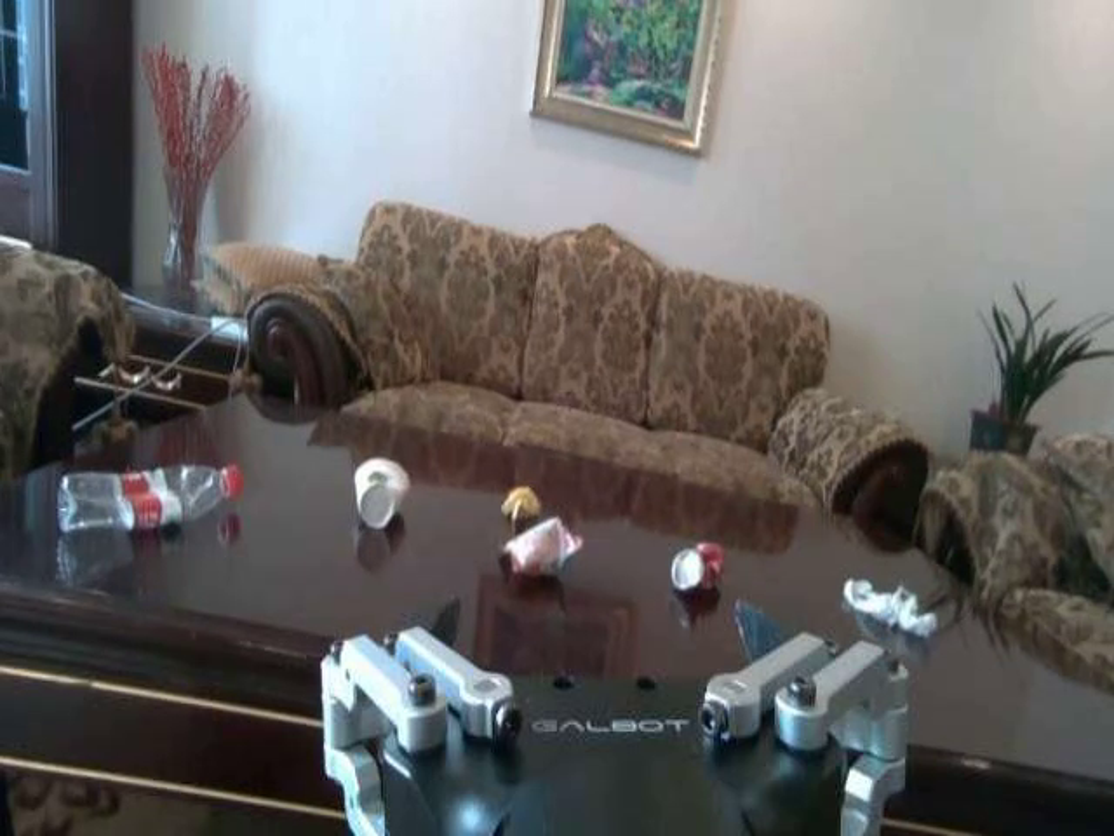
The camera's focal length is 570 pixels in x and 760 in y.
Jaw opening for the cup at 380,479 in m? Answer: Approx. 0.078 meters.
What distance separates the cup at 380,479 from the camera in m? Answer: Approx. 0.918 meters.
